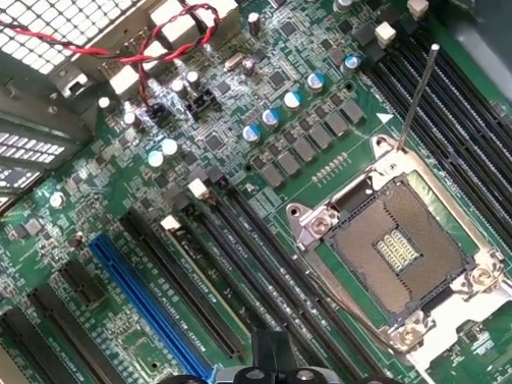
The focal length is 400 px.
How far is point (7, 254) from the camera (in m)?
0.213
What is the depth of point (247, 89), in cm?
20.8
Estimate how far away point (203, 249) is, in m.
0.201
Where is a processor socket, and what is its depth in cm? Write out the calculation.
Location: (399, 253)
Edges: (338, 303), (458, 205)
Apparent size = √((458 - 338)² + (303 - 205)²) = 155 px
Actual size ≈ 7.9 cm
Distance = focal length · actual size / apparent size = 400 · 7.9 / 155 = 20.4 cm
